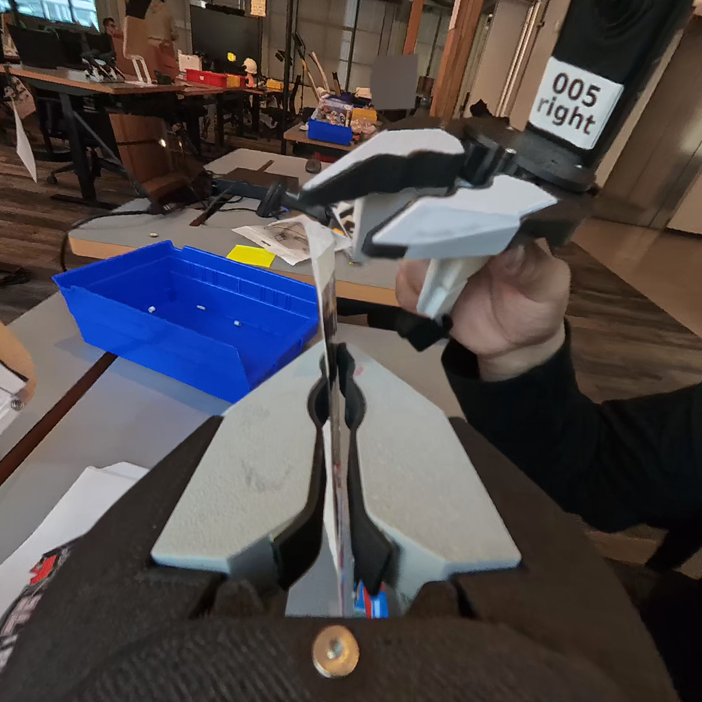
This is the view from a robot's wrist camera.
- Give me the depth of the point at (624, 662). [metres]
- approx. 0.050 m
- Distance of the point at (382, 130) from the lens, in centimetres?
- approx. 17.8 cm
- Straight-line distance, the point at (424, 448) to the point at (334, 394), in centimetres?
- approx. 4.7 cm
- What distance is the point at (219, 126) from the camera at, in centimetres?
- approx. 485.8 cm
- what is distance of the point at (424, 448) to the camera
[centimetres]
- approx. 8.5 cm
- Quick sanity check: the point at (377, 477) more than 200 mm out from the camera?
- nope
